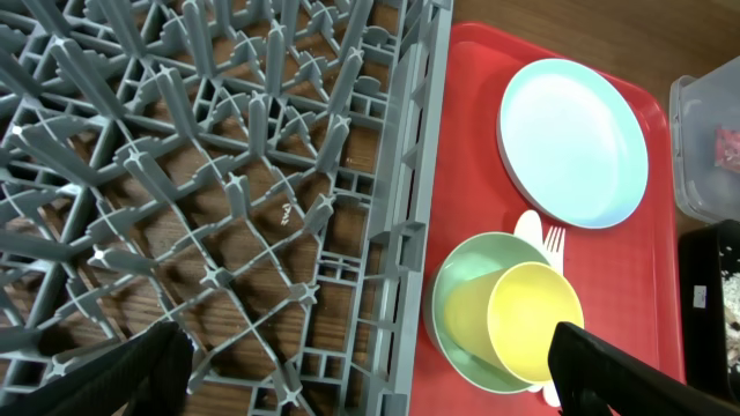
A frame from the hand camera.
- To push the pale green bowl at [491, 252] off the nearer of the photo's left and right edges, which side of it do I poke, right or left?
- Left
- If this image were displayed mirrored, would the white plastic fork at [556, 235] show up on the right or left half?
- Left
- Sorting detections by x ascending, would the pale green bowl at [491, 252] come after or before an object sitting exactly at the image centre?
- After
